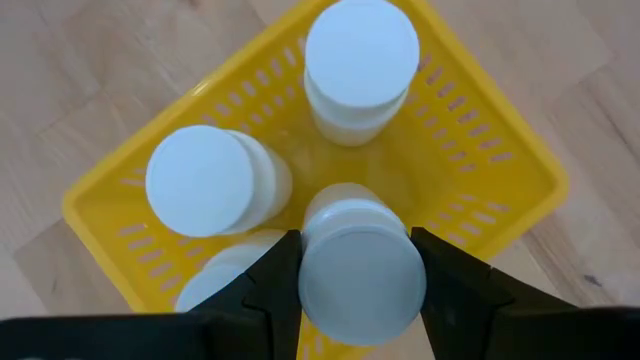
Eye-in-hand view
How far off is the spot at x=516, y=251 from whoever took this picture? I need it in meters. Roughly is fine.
That's 0.17 meters.
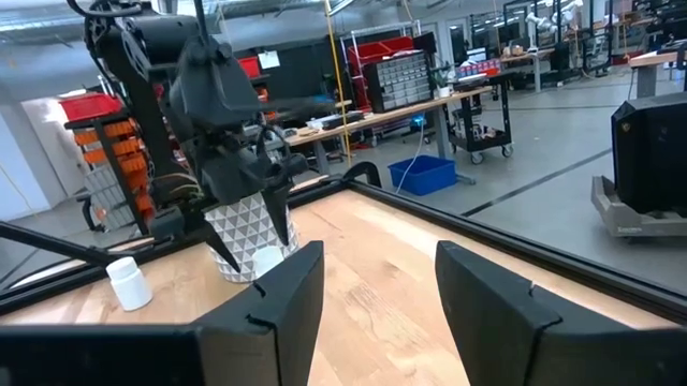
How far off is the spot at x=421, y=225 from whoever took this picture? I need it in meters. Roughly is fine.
That's 0.55 meters.
